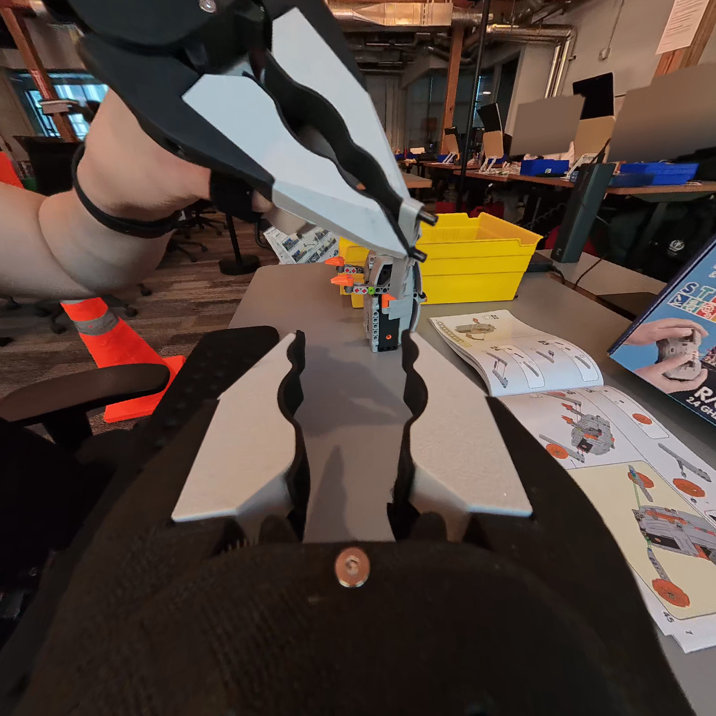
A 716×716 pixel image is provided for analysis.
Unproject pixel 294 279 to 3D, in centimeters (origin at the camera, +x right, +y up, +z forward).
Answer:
(-12.7, 15.7, 60.1)

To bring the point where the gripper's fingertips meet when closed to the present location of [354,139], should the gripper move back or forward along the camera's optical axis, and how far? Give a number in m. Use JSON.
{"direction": "back", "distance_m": 0.027}

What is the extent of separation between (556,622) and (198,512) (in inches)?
2.57

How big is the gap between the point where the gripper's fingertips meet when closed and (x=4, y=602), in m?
0.27

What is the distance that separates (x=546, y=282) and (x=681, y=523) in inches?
18.19

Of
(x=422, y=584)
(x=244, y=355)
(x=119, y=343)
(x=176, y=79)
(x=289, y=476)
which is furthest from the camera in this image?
(x=119, y=343)

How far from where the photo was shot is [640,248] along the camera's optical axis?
1.94m

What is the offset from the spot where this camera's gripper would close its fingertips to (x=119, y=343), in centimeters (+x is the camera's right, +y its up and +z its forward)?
(-85.5, 3.9, 92.8)

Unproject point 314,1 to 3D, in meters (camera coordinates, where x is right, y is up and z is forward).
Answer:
(-0.018, 0.145, 0.122)

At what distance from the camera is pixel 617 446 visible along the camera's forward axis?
0.800 feet

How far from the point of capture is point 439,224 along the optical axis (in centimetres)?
60.1

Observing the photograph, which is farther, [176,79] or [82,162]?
[82,162]

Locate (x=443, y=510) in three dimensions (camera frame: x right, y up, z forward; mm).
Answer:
(19, -34, 66)

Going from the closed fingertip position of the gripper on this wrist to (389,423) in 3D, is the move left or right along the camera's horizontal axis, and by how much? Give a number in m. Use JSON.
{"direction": "right", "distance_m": 0.030}

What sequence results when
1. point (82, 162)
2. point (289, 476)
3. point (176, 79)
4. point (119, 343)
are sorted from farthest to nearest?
1. point (119, 343)
2. point (82, 162)
3. point (176, 79)
4. point (289, 476)

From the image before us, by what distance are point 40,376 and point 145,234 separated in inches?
78.44

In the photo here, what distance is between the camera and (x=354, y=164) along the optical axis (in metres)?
0.14

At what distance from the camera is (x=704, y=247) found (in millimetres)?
269

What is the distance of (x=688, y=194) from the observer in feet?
5.66

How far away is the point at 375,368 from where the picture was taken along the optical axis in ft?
1.15

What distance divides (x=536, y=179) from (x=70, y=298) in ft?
9.41

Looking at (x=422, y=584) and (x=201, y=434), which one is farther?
(x=201, y=434)

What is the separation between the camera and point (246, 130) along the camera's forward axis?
0.11 metres

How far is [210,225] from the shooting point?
13.575 ft

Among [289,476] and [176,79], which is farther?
[176,79]

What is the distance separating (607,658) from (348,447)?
22.3 centimetres

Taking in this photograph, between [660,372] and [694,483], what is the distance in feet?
0.34
